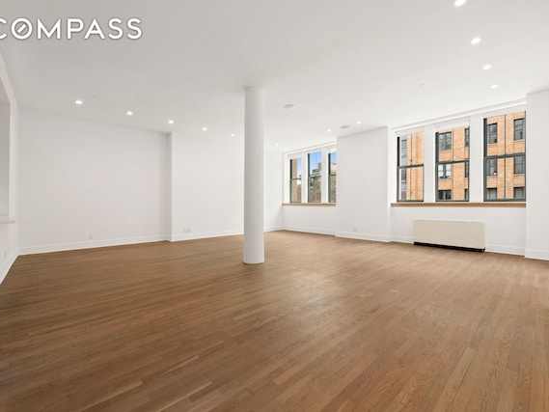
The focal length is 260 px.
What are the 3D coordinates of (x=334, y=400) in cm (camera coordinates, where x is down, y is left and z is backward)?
(108, -33, -145)

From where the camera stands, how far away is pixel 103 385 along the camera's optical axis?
160 cm

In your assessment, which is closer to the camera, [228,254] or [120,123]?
[228,254]

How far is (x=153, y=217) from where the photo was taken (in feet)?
25.6

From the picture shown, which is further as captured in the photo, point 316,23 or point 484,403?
point 316,23

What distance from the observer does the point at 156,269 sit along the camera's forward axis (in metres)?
4.47

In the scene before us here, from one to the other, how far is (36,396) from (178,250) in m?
4.88

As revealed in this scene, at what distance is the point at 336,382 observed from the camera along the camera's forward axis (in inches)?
63.1

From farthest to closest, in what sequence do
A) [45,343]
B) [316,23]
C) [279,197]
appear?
[279,197]
[316,23]
[45,343]

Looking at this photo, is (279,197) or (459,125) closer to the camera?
(459,125)

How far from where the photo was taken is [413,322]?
242 centimetres

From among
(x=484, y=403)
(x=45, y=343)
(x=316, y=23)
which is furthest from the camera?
(x=316, y=23)

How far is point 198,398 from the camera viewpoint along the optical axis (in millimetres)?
1474

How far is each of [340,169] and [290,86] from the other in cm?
434

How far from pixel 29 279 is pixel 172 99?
153 inches

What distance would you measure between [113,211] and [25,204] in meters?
1.71

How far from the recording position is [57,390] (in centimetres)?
156

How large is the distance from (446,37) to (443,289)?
3197 mm

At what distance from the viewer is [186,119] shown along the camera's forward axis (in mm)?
6648

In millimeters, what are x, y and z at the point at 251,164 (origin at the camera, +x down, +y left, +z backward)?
(-761, 419, -4815)

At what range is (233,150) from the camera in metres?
9.36

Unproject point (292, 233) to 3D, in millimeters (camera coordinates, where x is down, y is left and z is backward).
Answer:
(1009, -698, -9820)

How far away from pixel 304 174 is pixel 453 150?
203 inches
